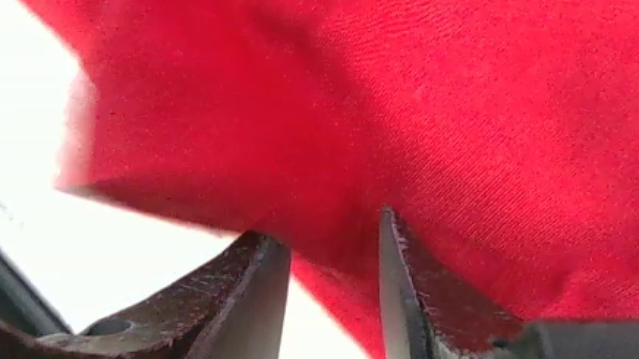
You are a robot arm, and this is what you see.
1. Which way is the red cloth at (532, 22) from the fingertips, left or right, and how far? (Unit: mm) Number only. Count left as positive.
-43
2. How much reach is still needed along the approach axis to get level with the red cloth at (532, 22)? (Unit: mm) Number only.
18
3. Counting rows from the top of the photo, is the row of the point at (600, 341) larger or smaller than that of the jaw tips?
larger
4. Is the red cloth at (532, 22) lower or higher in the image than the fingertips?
higher
